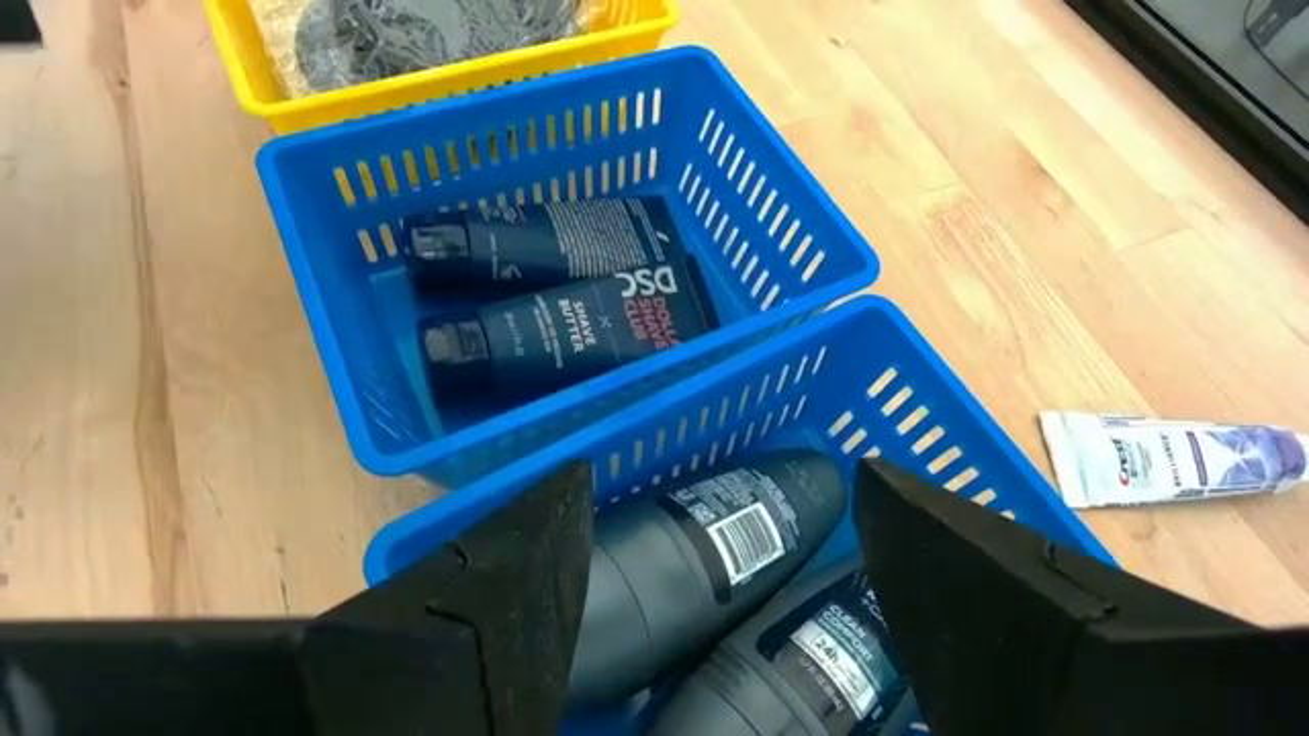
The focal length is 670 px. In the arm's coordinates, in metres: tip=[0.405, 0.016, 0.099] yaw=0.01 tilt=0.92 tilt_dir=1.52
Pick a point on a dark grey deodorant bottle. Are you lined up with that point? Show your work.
Dark grey deodorant bottle: pixel (702, 548)
Going straight down, the gripper lands at: (679, 583)
Offset right in the picture ≈ 0.006 m
Offset up in the picture ≈ 0.009 m
Picture right, in the arm's axes = (cos(yaw), sin(yaw)) = (cos(0.01), sin(0.01)) = (1.000, 0.010)
Picture up, in the arm's axes = (-sin(yaw), cos(yaw)) = (-0.010, 1.000)
Move = offset right × picture right + offset up × picture up = 0.006 × (1.000, 0.010) + 0.009 × (-0.010, 1.000) = (0.006, 0.009) m
New position = tip + move = (0.405, 0.016) + (0.006, 0.009) = (0.411, 0.025) m
Distance to move = √(0.006² + 0.009²) = 0.011 m
Lined up (within 0.02 m)? 0.011 < 0.02, so yes
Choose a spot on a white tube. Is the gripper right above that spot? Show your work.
White tube: pixel (1130, 461)
Going straight down, the gripper lands at: (679, 583)
Offset right in the picture ≈ 0.164 m
Offset up in the picture ≈ 0.054 m
Picture right, in the arm's axes = (cos(yaw), sin(yaw)) = (cos(0.01), sin(0.01)) = (1.000, 0.010)
Picture up, in the arm's axes = (-sin(yaw), cos(yaw)) = (-0.010, 1.000)
Move = offset right × picture right + offset up × picture up = 0.164 × (1.000, 0.010) + 0.054 × (-0.010, 1.000) = (0.163, 0.056) m
New position = tip + move = (0.405, 0.016) + (0.163, 0.056) = (0.568, 0.072) m
Distance to move = √(0.163² + 0.056²) = 0.172 m
Lined up (within 0.02 m)? 0.172 ≥ 0.02, so no
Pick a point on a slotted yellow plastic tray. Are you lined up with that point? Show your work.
Slotted yellow plastic tray: pixel (512, 64)
Going straight down, the gripper lands at: (679, 583)
Offset right in the picture ≈ -0.057 m
Offset up in the picture ≈ 0.162 m
Picture right, in the arm's axes = (cos(yaw), sin(yaw)) = (cos(0.01), sin(0.01)) = (1.000, 0.010)
Picture up, in the arm's axes = (-sin(yaw), cos(yaw)) = (-0.010, 1.000)
Move = offset right × picture right + offset up × picture up = -0.057 × (1.000, 0.010) + 0.162 × (-0.010, 1.000) = (-0.059, 0.161) m
New position = tip + move = (0.405, 0.016) + (-0.059, 0.161) = (0.346, 0.177) m
Distance to move = √((-0.059)² + 0.161²) = 0.171 m
Lined up (within 0.02 m)? 0.171 ≥ 0.02, so no
